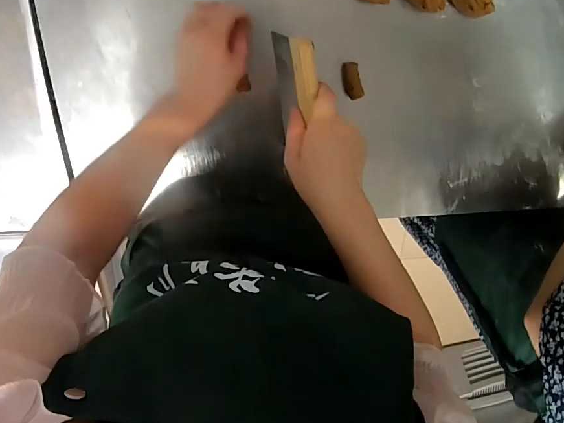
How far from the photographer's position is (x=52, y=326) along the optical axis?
0.230 m

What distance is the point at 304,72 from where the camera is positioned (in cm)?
35.8

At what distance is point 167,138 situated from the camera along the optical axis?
35.5 centimetres

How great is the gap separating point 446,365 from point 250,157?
1575 mm

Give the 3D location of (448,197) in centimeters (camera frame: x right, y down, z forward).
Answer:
(25.4, -2.1, 56.0)

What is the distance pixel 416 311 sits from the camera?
1.217 ft

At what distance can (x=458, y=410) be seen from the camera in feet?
0.939

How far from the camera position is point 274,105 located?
1.623 feet

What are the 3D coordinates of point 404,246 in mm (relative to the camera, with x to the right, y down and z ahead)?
(494, 132, 1533)

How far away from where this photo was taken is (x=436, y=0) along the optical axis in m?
0.398

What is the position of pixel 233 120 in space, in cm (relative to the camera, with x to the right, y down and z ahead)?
(-6.0, -11.7, 50.5)

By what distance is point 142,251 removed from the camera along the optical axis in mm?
485

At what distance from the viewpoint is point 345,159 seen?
14.60 inches
